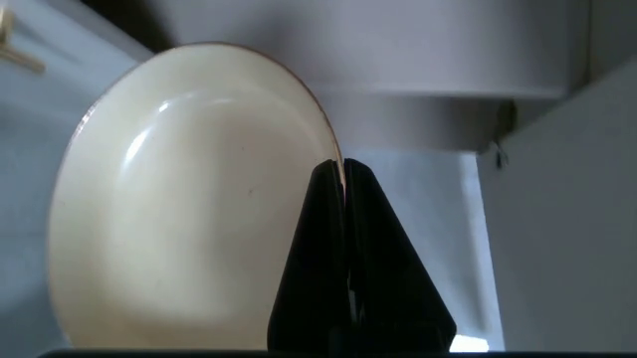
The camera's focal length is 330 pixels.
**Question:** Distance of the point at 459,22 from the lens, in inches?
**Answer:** 13.3 inches

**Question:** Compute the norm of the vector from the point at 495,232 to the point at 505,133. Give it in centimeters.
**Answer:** 17.0 centimeters

